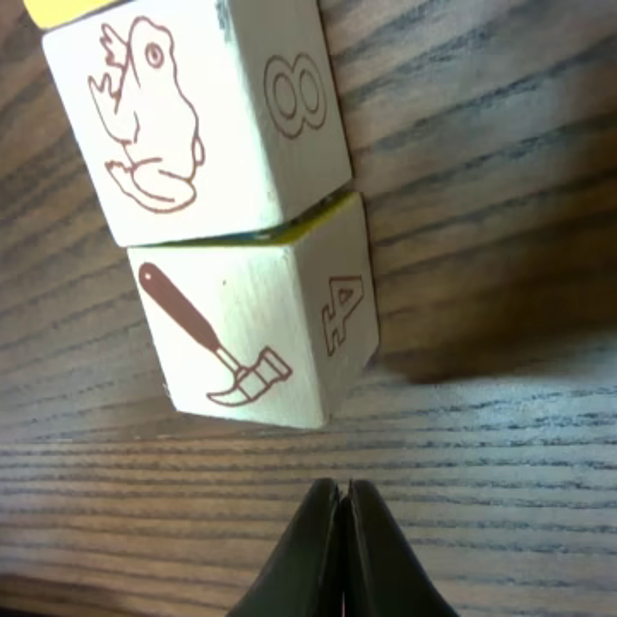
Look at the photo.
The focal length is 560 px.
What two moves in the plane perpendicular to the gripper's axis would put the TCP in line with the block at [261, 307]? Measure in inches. Translate 0.5 in to the left and 1.5 in up.
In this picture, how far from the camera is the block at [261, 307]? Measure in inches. I'd say 3.2 in.
